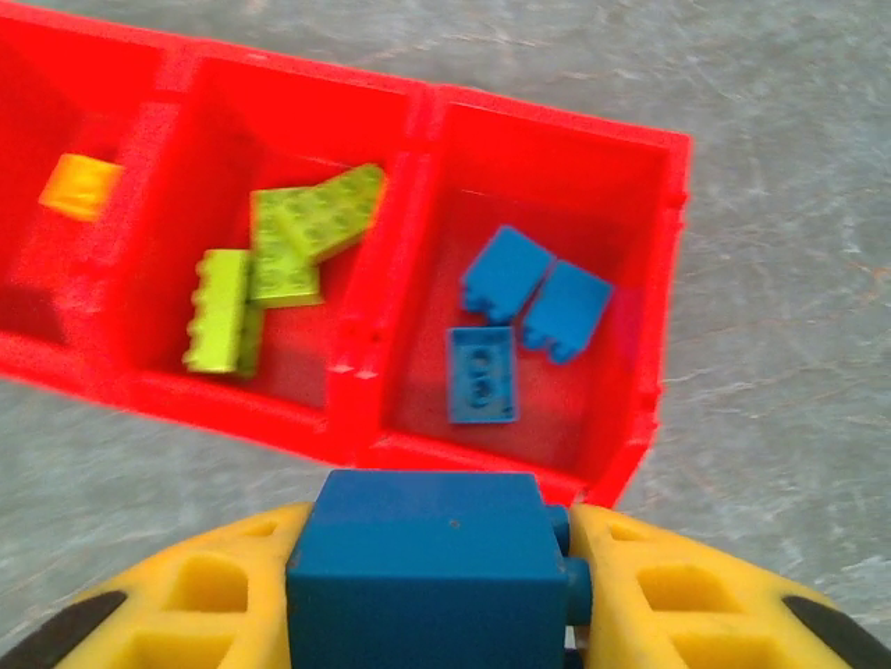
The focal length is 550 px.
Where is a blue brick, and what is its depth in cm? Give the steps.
Position in the image: (481, 351)
Endpoints: (483, 328), (483, 423)
Apparent size = 423 − 328 = 95 px
Real size ≈ 4.8 cm
Distance from the camera = focal length × real size ÷ apparent size = 550 × 4.8 ÷ 95 = 27.8 cm
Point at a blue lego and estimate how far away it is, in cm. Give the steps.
Position in the image: (508, 268)
Endpoints: (478, 312), (529, 240)
Apparent size = √((529 − 478)² + (312 − 240)²) = 88 px
Real size ≈ 4.5 cm
Distance from the camera = focal length × real size ÷ apparent size = 550 × 4.5 ÷ 88 = 28.1 cm
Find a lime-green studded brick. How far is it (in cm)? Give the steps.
Position in the image: (220, 296)
Endpoints: (208, 371), (226, 250)
Apparent size = √((226 − 208)² + (371 − 250)²) = 122 px
Real size ≈ 6.3 cm
Distance from the camera = focal length × real size ÷ apparent size = 550 × 6.3 ÷ 122 = 28.4 cm
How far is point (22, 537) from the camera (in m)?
0.28
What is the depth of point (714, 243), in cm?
31.3
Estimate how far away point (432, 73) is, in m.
0.34
